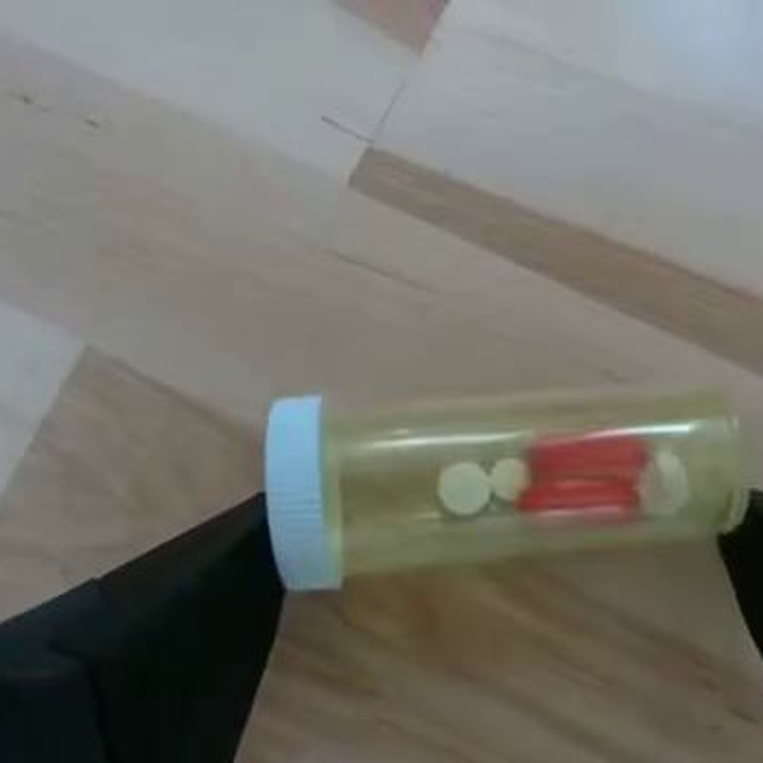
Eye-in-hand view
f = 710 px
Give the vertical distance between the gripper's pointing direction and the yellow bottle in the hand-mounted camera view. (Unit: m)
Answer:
up by 0.013
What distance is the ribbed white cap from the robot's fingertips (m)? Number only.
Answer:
0.034
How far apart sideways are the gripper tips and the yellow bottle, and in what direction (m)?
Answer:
left by 0.003
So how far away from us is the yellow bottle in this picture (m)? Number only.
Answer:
0.095
